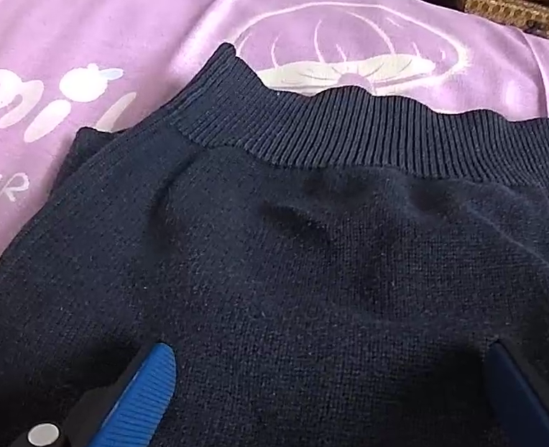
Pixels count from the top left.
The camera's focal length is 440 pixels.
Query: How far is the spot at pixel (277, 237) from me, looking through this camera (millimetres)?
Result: 155 millimetres.
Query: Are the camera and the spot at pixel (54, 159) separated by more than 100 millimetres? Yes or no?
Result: Yes.
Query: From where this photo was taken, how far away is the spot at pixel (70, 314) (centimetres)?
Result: 12.8 centimetres.
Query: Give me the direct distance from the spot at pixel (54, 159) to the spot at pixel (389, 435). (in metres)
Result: 0.198 metres.
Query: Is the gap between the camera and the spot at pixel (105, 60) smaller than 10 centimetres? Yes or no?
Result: No.
